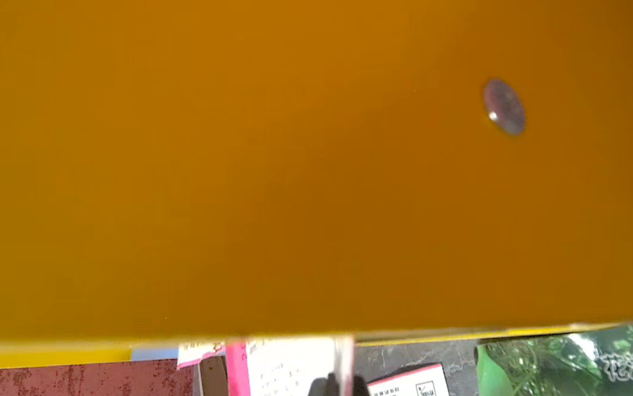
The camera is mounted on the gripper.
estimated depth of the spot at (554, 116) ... 8.3 centimetres
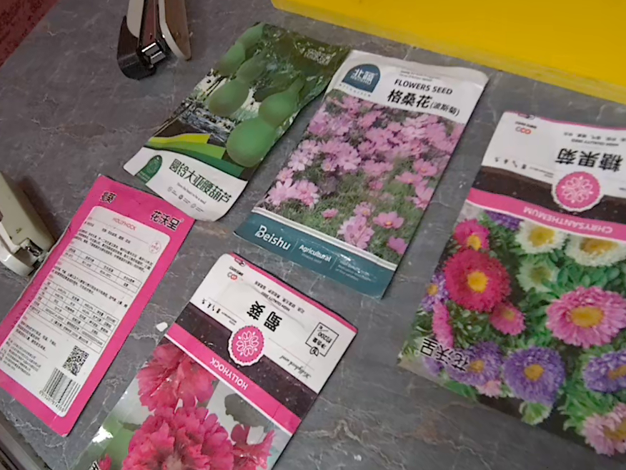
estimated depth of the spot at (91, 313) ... 34.5 centimetres
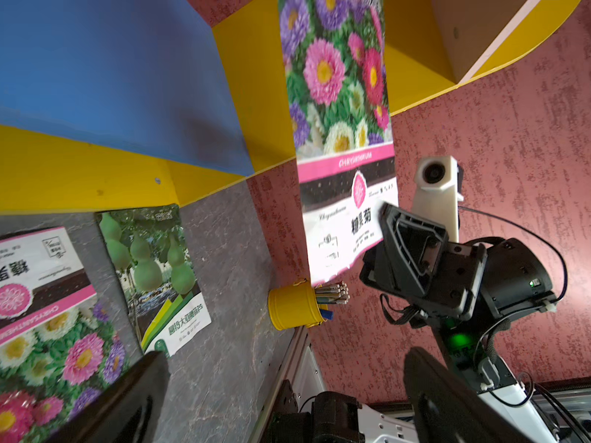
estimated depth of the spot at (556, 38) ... 53.4 centimetres
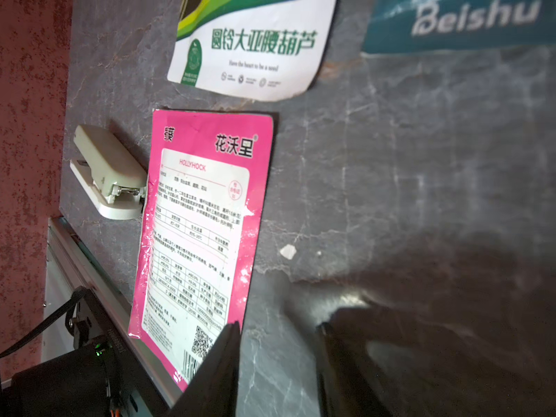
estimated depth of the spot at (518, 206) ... 6.6 centimetres
